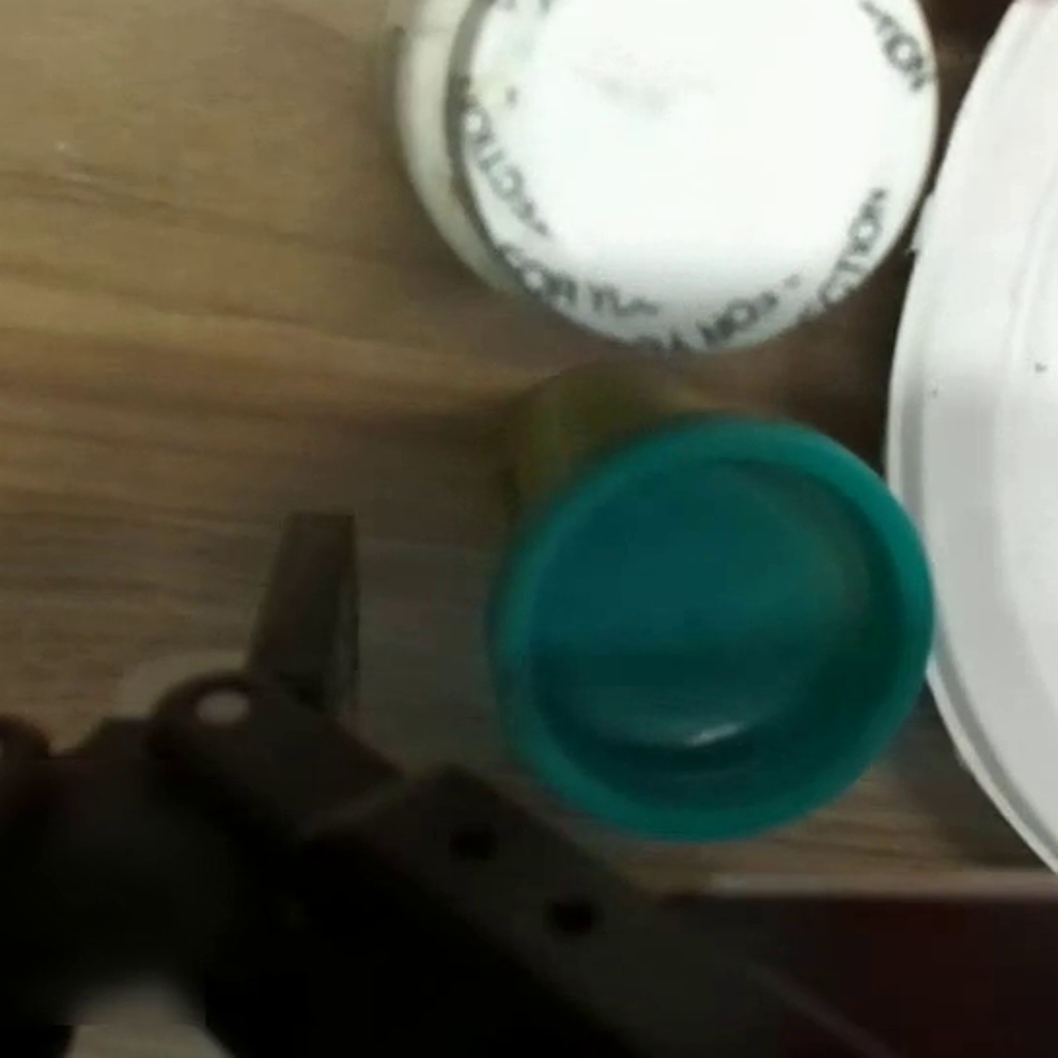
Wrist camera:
Question: Estimate the teal-lidded jar's real width, not how big it looks in the image. (in cm)
Answer: 5.1 cm

Question: what is distance of the teal-lidded jar to the camera
(in cm)
Answer: 16.3 cm

